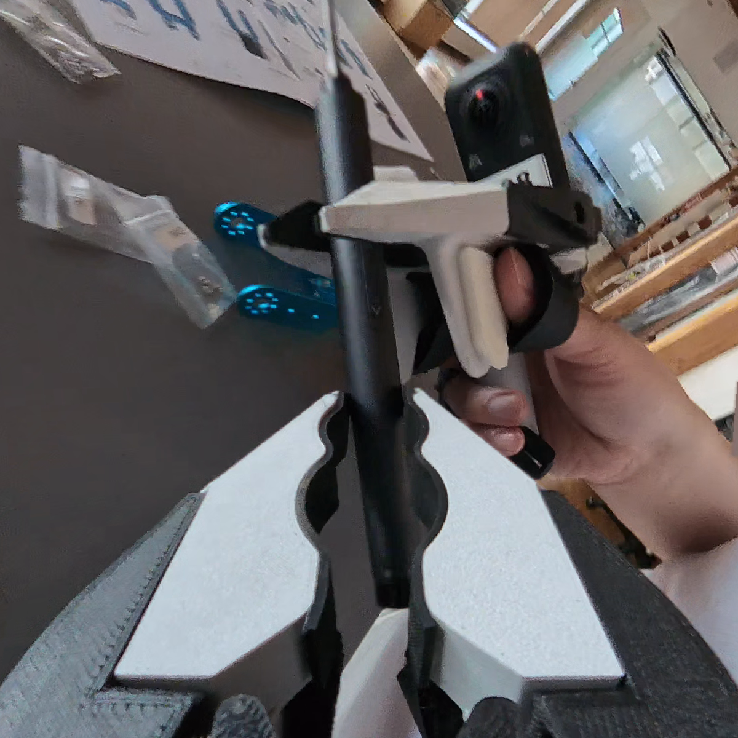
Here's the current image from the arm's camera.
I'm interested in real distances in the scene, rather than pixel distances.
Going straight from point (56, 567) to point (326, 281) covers 207 mm.
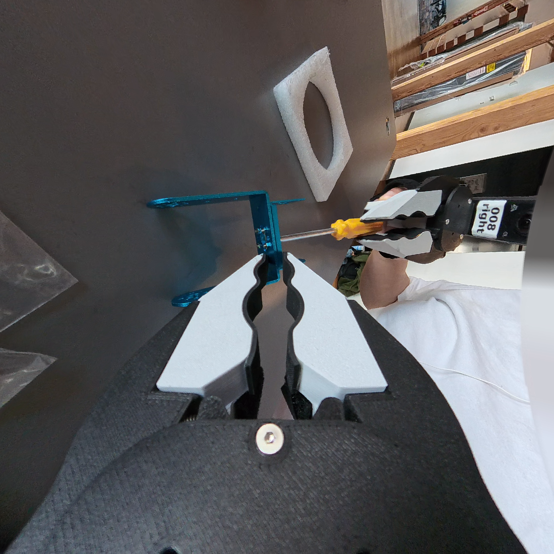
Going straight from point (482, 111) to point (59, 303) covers 2726 mm.
